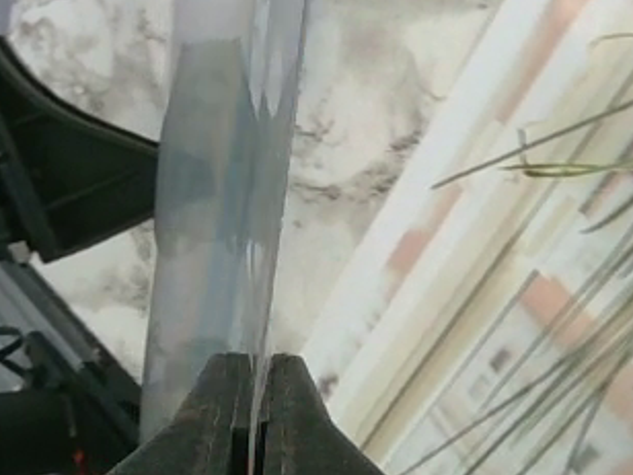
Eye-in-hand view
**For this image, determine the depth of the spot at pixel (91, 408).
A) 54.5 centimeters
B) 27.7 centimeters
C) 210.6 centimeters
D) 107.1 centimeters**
A

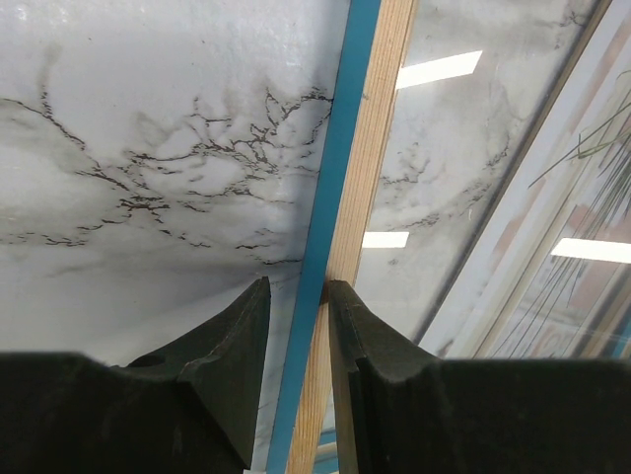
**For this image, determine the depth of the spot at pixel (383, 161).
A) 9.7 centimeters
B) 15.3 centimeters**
B

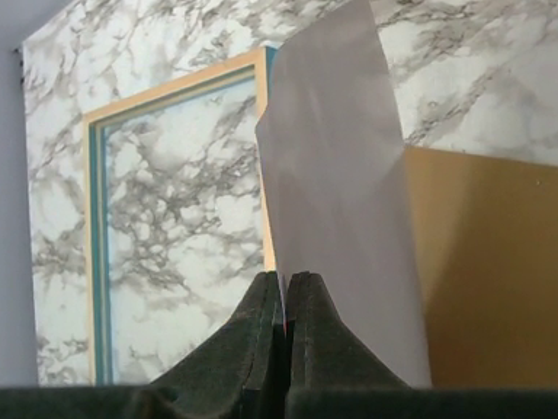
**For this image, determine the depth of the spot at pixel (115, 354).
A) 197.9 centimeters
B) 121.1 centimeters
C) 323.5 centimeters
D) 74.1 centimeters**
D

